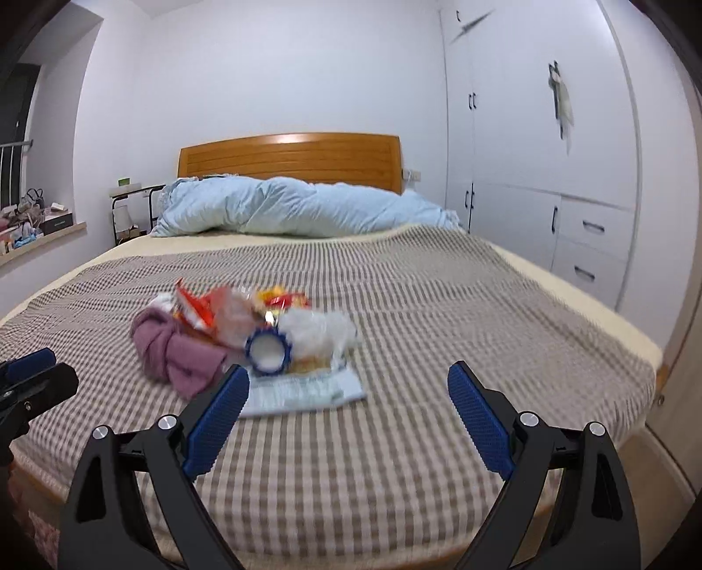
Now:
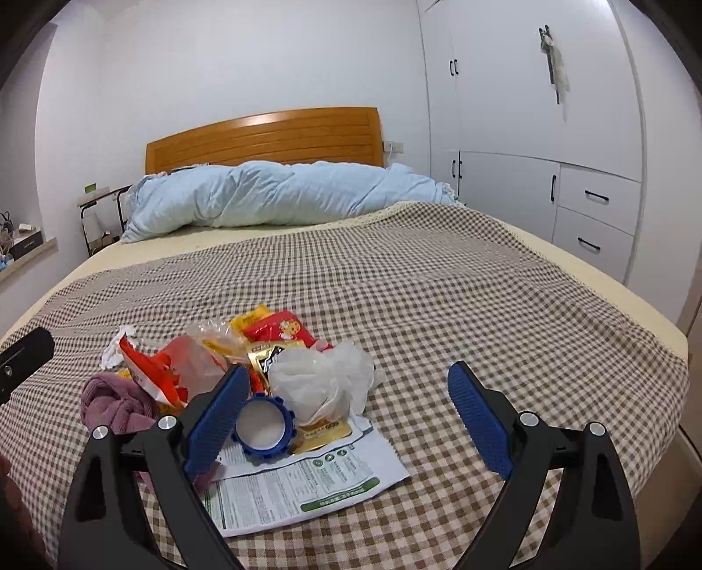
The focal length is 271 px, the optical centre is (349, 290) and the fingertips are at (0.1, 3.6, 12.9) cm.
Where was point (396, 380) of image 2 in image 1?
[372, 344]
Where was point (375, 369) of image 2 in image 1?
[357, 334]
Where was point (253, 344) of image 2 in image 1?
[269, 308]
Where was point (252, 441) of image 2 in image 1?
[259, 361]
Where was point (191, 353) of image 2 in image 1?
[224, 302]
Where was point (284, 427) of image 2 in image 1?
[283, 356]
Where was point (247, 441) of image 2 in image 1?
[256, 361]
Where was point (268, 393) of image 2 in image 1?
[275, 330]
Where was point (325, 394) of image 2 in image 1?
[316, 339]
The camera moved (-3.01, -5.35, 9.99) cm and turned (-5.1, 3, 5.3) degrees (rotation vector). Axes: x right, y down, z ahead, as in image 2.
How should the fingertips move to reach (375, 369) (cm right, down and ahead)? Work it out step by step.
Match in image 1: (357, 334)
Lens distortion: small
With the camera's turn undone = (357, 334) rotated by (5.1, -3, -5.3) degrees = (346, 309)
Disparity in y = 309 - 369 = -60 px
Pixels from centre = 309 - 290 = 19 px
Depth = (focal length * move down - pixels from centre * move ahead) / disparity = (271 * (-5.35) - 19 * 9.99) / (-60) = (-1449.85 - 189.81) / (-60) = -1639.66 / (-60) = 27.3 cm
Right of the camera ~ 2.8 cm
Down from the camera ~ 8.3 cm
Offset = (right, down, depth) - fingertips = (2.8, 8.3, 27.3) - (0.1, 3.6, 12.9) = (2.7, 4.7, 14.4) cm
Would closing now pinch that exact spot? no
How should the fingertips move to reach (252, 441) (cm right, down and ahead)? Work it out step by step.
Match in image 1: (259, 361)
Lens distortion: too large to triangulate
Depth by eye ~ 17.4 cm
Right of the camera ~ -7.4 cm
Down from the camera ~ 11.5 cm
Offset = (right, down, depth) - fingertips = (-7.4, 11.5, 17.4) - (0.1, 3.6, 12.9) = (-7.5, 7.9, 4.5) cm
Would closing now pinch that exact spot? no
